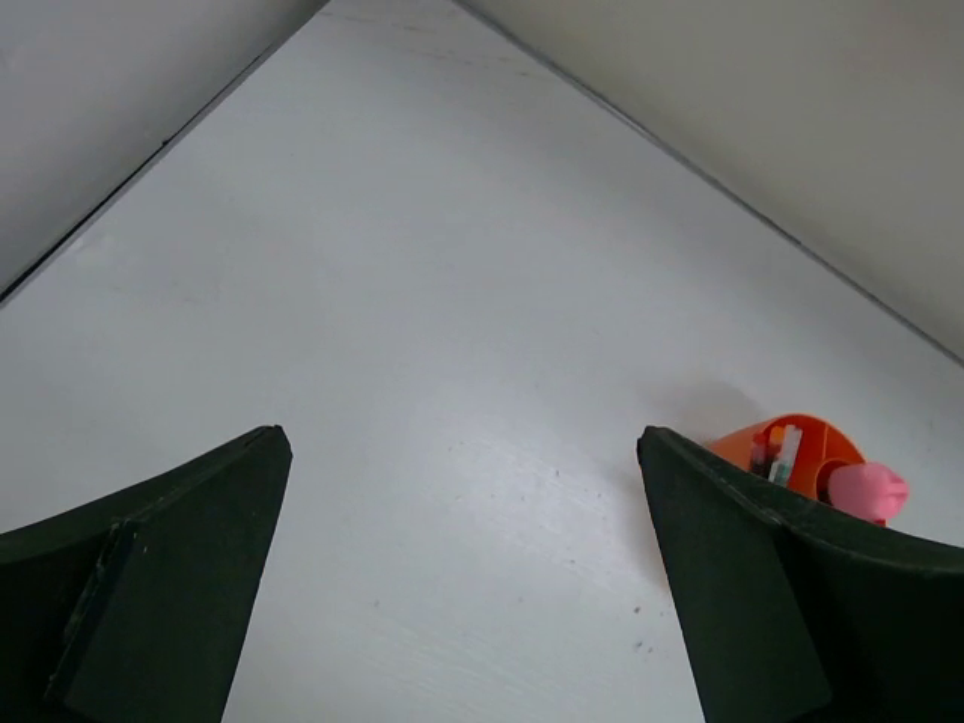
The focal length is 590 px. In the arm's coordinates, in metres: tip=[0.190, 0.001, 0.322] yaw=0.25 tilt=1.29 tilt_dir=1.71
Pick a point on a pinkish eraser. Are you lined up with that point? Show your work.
Pinkish eraser: at (868, 490)
Going straight down, the gripper lands at: (327, 544)
Error right in the picture ≈ 0.362 m
Error up in the picture ≈ 0.032 m
Picture right, in the arm's axes = (cos(yaw), sin(yaw)) = (cos(0.25), sin(0.25)) = (0.969, 0.247)
Picture up, in the arm's axes = (-sin(yaw), cos(yaw)) = (-0.247, 0.969)
Move = error right × picture right + error up × picture up = 0.362 × (0.969, 0.247) + 0.032 × (-0.247, 0.969) = (0.343, 0.120) m
Goal = tip + move = (0.190, 0.001) + (0.343, 0.120) = (0.533, 0.121) m
Length of the move = √(0.343² + 0.120²) = 0.363 m
Lined up (within 0.02 m)? 0.363 ≥ 0.02, so no
